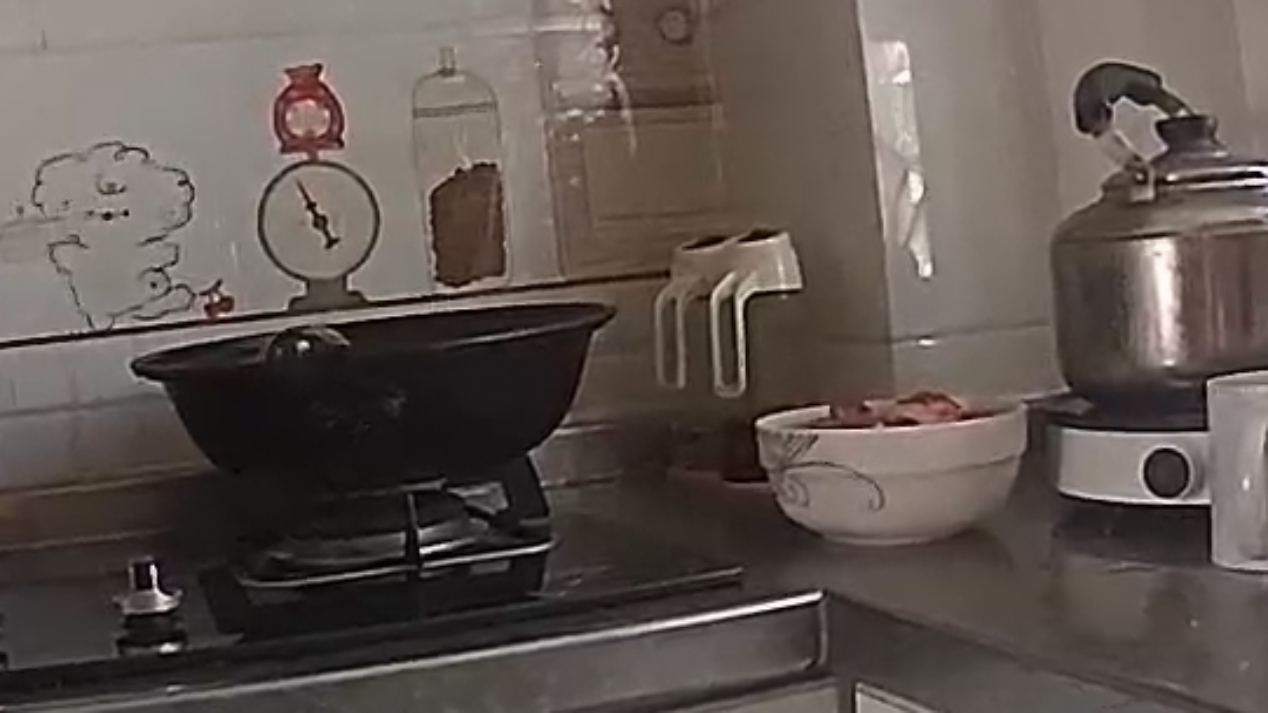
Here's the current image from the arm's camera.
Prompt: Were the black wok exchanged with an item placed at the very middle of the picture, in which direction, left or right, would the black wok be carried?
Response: right

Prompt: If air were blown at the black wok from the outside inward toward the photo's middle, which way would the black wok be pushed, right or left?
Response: right

